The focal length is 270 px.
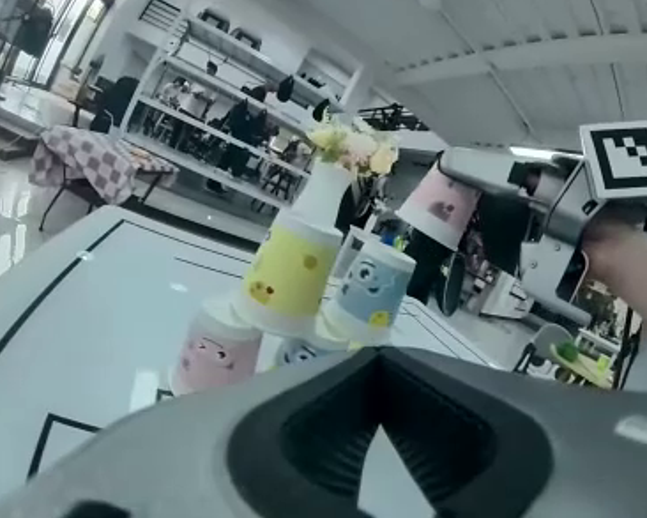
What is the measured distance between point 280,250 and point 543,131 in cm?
402.1

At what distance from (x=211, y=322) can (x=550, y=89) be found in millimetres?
3287

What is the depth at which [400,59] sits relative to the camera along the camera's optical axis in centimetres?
275.0

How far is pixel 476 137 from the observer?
147.72 inches

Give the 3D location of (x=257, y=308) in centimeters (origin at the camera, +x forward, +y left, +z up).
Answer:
(19.8, 4.8, -3.6)

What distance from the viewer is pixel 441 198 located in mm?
223

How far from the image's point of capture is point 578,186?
0.433 feet

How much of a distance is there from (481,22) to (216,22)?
253.0 cm

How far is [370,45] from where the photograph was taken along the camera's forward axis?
2746 millimetres

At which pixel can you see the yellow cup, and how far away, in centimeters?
(290, 271), 19.2 centimeters

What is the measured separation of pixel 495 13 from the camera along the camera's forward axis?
4.292ft

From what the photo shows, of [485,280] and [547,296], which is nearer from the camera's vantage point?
[547,296]

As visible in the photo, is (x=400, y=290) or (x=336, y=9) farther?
(x=336, y=9)

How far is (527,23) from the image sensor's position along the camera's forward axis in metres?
1.214

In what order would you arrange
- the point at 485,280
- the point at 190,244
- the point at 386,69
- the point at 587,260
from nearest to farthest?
1. the point at 587,260
2. the point at 190,244
3. the point at 386,69
4. the point at 485,280

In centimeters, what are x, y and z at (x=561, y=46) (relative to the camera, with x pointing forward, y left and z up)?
(114.3, -179.3, 161.4)

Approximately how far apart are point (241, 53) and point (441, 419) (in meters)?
3.201

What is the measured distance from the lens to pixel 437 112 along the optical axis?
11.754 feet
